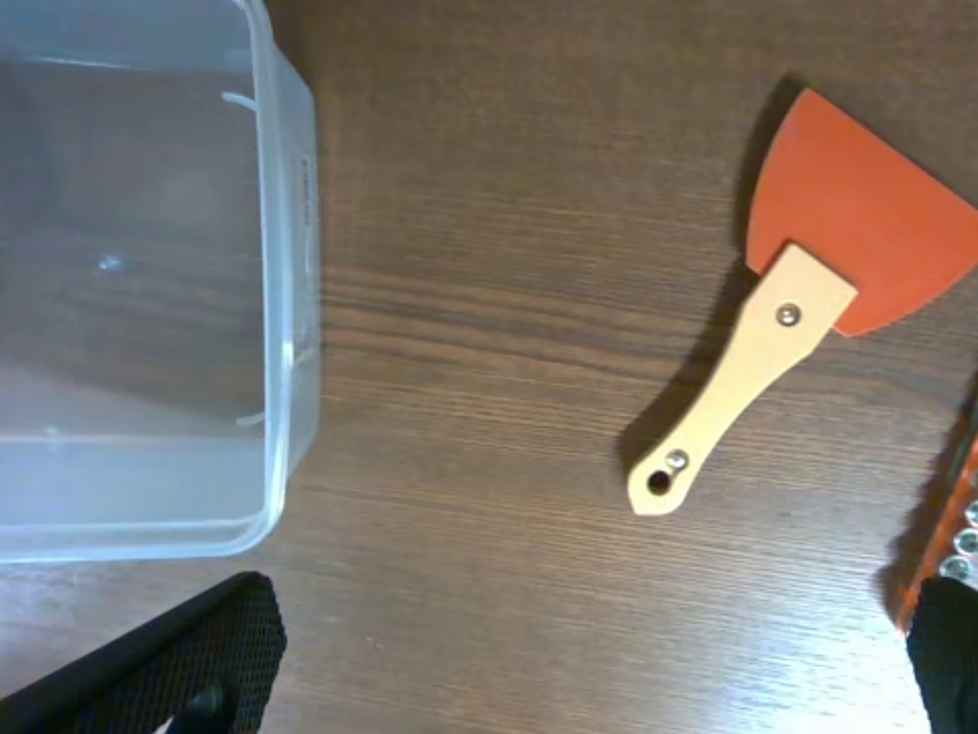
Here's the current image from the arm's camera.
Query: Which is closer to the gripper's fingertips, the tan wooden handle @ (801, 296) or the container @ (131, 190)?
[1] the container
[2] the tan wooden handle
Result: [2] the tan wooden handle
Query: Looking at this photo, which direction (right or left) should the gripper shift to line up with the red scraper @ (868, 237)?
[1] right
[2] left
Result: [1] right
